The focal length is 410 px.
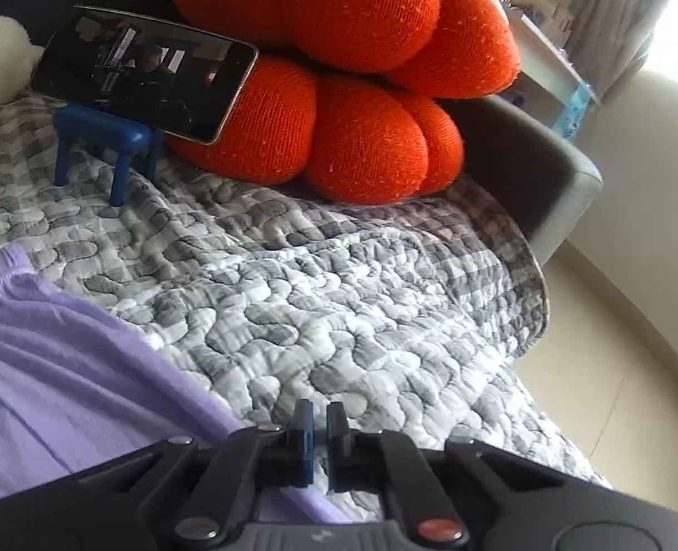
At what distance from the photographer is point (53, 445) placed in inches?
4.22

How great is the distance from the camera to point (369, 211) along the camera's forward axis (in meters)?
0.36

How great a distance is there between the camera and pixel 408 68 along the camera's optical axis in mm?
316

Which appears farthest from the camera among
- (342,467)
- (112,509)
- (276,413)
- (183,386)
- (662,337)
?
(662,337)

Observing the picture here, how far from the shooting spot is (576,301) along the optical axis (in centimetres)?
147.4

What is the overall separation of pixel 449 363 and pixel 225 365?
12.4cm

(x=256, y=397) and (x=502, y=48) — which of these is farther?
(x=502, y=48)

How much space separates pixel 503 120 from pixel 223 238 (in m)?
0.36

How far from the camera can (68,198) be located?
24.2cm

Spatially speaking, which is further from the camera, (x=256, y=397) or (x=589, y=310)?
(x=589, y=310)

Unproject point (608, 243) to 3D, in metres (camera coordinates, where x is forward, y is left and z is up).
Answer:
(1.574, -1.208, 0.169)

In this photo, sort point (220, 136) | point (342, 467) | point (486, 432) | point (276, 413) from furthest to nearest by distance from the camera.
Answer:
point (220, 136)
point (486, 432)
point (276, 413)
point (342, 467)

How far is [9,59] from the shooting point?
27.1 cm

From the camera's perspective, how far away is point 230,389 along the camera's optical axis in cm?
16.0

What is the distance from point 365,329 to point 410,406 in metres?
0.05

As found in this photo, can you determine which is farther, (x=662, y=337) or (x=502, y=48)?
(x=662, y=337)

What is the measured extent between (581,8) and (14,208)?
2017mm

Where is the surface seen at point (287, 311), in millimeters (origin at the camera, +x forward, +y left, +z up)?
(203, 25, -17)

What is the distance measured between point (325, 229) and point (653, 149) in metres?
1.79

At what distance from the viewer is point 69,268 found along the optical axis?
194 millimetres

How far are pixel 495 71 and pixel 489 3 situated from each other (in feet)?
0.21

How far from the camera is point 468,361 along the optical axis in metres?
0.24

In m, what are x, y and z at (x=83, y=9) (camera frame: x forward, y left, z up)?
(0.218, 0.184, 0.206)
